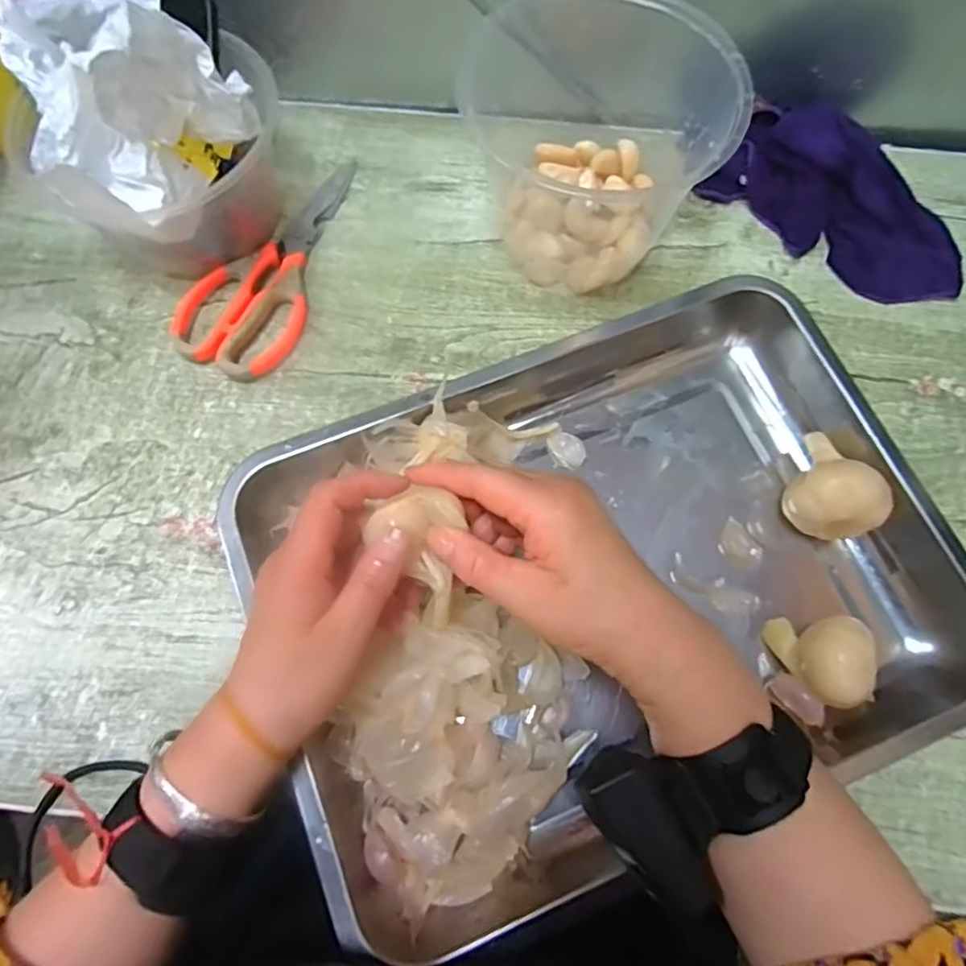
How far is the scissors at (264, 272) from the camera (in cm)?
46.4
